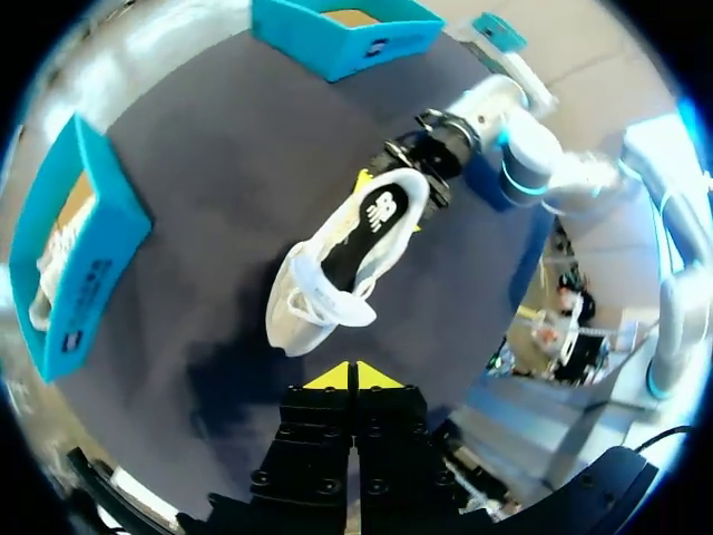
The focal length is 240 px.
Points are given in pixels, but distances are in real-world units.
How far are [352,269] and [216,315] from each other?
0.21m

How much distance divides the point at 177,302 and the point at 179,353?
81mm

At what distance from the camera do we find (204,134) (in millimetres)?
289

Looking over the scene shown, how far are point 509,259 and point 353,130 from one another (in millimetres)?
427

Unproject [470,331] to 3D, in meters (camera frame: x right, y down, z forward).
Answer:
(0.229, 0.117, 0.416)

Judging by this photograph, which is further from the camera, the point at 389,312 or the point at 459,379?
the point at 459,379

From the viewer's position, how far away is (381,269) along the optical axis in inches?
10.21

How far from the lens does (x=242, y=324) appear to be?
12.12 inches

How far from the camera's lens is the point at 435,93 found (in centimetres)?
42.2

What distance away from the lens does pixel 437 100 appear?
16.60 inches

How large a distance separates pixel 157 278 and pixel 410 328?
0.42 m

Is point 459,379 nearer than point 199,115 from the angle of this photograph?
No

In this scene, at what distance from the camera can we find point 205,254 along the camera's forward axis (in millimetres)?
295

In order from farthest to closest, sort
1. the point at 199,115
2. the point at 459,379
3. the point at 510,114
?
the point at 459,379, the point at 199,115, the point at 510,114

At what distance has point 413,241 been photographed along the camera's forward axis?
38.4 cm

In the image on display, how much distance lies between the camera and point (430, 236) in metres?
0.39

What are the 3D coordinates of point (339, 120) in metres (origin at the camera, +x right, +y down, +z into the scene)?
(-0.027, -0.268, 0.355)

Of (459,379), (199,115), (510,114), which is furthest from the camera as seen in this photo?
(459,379)

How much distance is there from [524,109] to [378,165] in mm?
302

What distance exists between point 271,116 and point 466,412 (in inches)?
38.26

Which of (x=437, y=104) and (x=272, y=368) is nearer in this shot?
(x=272, y=368)

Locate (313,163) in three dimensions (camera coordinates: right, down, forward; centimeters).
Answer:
(-6.5, -17.3, 34.2)

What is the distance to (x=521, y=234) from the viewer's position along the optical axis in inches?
18.64
